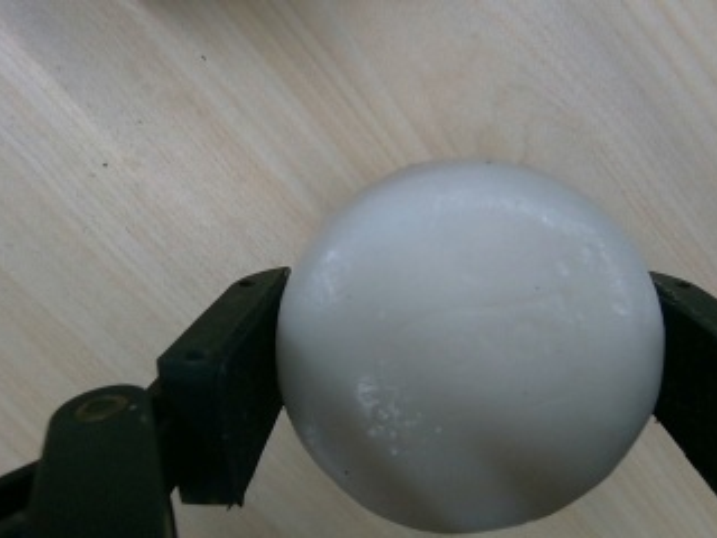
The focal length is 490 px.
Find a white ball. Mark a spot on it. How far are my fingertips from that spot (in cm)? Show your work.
Where the fingertips would meet: at (454, 297), depth: about 11.2 cm
White ball: at (471, 330), depth: about 7.2 cm
Ahead = object depth - fingertip depth = 7.2 - 11.2 = -4.0 cm
Right of the fingertips: about -0.1 cm
Down from the fingertips: about 0.3 cm
Distance = sqrt(ahead^2 + right^2 + down^2) = sqrt((-4.0)^2 + (-0.1)^2 + 0.3^2) = 4.0 cm
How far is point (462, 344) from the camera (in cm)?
7.2
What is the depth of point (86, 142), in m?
0.143
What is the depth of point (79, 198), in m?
0.145
